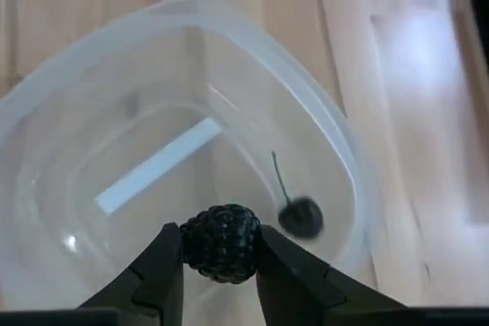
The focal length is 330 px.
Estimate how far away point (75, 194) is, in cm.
18.4
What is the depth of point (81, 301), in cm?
17.6
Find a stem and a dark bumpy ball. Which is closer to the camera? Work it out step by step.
Stem: at (272, 151), depth ≈ 21.0 cm
Dark bumpy ball: at (220, 234), depth ≈ 9.9 cm
Compare the depths: 9.9 < 21.0
Closer to the camera: dark bumpy ball
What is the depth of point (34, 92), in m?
0.188
